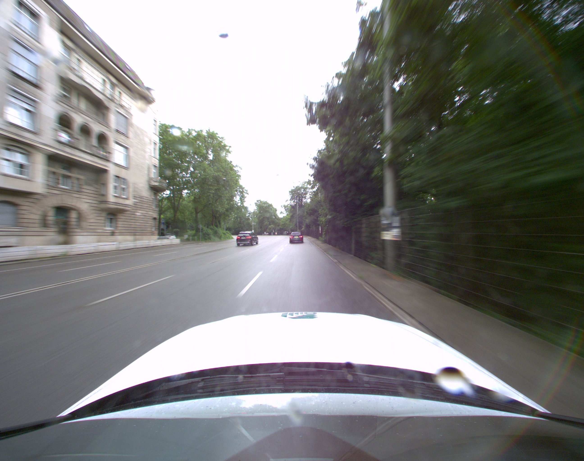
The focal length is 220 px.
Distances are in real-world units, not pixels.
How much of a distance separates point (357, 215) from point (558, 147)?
962cm

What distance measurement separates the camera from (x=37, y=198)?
53.4 ft

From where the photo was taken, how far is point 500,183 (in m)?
3.25

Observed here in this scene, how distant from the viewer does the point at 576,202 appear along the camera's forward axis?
2.51 metres

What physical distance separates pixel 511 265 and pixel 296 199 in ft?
236

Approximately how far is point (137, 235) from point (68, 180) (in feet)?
29.5

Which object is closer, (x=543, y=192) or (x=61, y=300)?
(x=543, y=192)

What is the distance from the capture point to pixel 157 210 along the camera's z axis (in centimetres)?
3007

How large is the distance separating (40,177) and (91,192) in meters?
4.57

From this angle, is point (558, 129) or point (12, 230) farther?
point (12, 230)

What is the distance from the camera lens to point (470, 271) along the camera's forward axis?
17.8 ft

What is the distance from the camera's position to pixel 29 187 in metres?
15.3

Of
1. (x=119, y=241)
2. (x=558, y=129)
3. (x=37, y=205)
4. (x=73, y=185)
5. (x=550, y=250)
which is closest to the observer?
(x=558, y=129)

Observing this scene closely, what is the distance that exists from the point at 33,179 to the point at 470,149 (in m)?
24.7

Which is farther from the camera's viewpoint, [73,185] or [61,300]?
[73,185]

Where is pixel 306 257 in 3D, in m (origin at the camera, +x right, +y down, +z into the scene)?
(0.57, 1.59, 12.39)

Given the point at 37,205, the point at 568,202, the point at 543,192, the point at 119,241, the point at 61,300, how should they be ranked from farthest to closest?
the point at 119,241
the point at 37,205
the point at 61,300
the point at 543,192
the point at 568,202

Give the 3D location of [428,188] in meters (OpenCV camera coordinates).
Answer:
(2.89, -0.89, 4.79)

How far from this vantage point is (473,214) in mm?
5642

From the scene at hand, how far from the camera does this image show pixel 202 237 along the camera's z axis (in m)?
46.4

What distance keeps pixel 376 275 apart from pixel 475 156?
3.71 m

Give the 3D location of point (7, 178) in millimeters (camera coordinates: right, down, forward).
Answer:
(-18647, -3236, 14118)

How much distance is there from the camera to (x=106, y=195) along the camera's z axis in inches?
834
